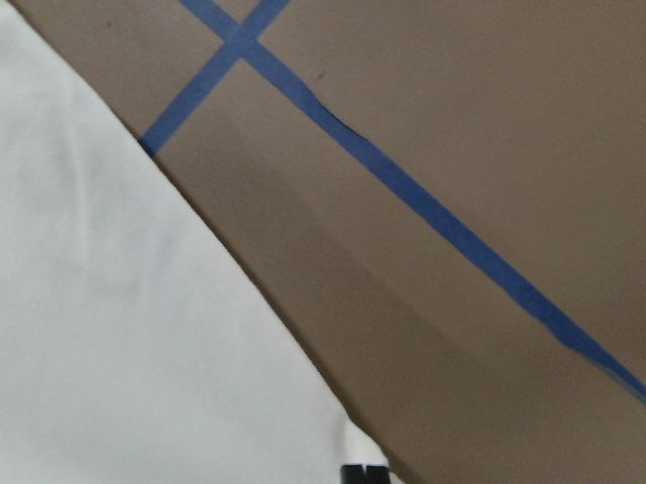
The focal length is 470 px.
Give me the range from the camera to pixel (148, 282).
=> About 19.7 cm
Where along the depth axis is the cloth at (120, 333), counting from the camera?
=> About 19.9 cm
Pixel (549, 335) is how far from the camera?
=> About 19.4 cm
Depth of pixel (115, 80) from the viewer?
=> About 21.0 cm
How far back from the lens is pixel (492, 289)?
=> About 19.6 cm
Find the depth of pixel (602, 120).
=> About 19.5 cm
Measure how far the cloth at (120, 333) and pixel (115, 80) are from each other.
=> About 11.3 cm
